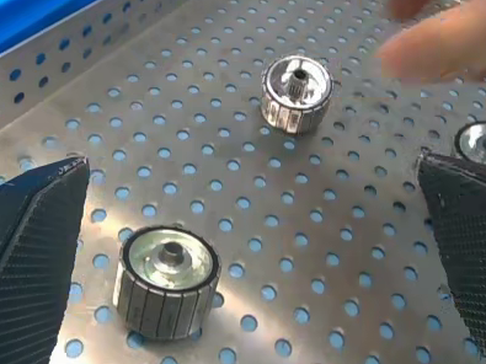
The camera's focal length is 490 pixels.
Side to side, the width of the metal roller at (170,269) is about 1.4 in.
